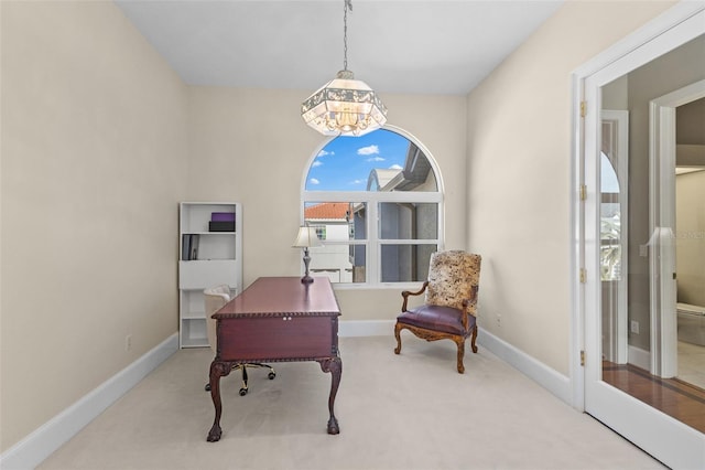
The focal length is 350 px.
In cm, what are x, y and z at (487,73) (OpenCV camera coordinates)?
(148, -177, 380)

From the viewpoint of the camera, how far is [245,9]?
2.71m

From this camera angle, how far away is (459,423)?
7.46 ft

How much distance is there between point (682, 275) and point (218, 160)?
4206mm

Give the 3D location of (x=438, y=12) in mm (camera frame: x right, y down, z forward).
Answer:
(690, -1772, 2762)

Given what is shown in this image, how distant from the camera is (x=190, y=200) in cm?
408

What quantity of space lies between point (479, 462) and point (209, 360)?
264cm

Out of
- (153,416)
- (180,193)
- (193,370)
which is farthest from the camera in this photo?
(180,193)

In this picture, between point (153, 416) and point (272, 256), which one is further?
point (272, 256)

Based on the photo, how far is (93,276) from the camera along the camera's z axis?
239 centimetres

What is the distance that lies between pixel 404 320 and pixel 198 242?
2500mm

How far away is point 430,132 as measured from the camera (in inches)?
174

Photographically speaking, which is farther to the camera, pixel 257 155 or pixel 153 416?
pixel 257 155

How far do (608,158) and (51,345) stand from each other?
3663 mm

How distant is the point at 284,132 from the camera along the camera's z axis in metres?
4.22

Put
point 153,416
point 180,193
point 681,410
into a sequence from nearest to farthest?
point 681,410 < point 153,416 < point 180,193

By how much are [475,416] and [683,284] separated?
1.45m

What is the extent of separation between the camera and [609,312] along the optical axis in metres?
2.32

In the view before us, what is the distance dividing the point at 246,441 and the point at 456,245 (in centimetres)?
328

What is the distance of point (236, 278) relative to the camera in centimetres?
387

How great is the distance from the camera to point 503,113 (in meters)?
3.52

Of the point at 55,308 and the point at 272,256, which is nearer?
the point at 55,308

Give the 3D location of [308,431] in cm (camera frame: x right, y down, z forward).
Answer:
(-27, 123, 217)
